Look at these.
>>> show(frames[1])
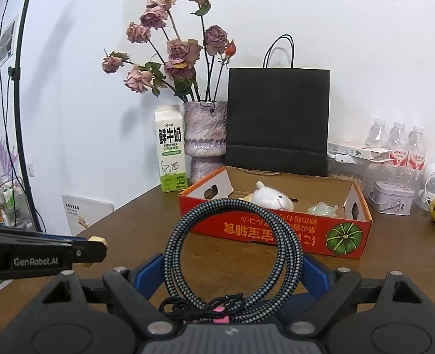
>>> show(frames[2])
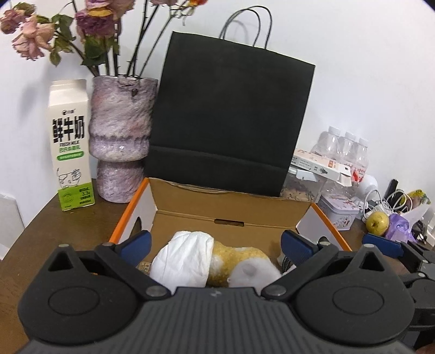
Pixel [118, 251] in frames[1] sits 0.38m from the camera.
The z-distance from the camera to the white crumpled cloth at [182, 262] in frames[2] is 0.22m.
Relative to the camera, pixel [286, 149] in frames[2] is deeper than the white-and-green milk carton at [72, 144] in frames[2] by 0.07m.
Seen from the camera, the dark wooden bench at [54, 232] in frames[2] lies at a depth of 0.25m.
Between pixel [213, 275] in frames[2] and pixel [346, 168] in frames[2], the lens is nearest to pixel [213, 275] in frames[2].
